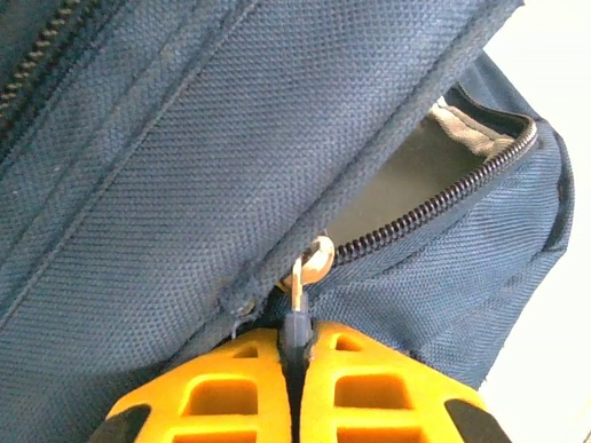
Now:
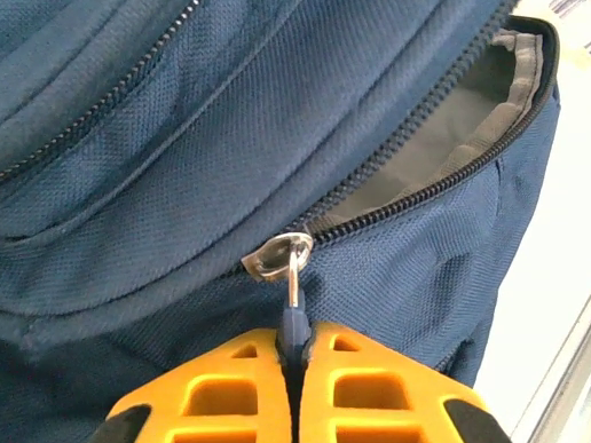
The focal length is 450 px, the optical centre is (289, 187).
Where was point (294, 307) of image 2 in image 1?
moved
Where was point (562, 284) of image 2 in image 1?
[588, 346]
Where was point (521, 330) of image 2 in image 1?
[534, 396]
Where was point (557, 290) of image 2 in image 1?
[580, 352]
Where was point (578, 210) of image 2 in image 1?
out of view
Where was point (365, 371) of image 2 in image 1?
on the gripper
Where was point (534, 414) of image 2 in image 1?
out of view
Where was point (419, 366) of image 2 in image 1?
on the gripper
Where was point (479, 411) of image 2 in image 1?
on the gripper
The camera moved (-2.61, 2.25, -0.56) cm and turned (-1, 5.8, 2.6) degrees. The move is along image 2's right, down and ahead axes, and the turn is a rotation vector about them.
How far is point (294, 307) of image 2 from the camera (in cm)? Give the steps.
In image 1: it moved, so can't triangulate
Depth ≈ 8.0 cm
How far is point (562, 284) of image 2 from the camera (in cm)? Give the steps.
In image 1: (588, 346)
Lens distortion: small
Without the rotation = (588, 346) rotated by (1, -5.8, -2.6) degrees = (531, 316)
Shift in y = 316 - 284 = 32 px
Pixels from centre = 316 - 187 = 129 px
Depth = (focal length × move down - pixels from centre × move ahead) / shift = (450 × 2.25 - 129 × (-0.56)) / 32 = (1012.5 - (-72.24)) / 32 = 1084.74 / 32 = 33.9 cm
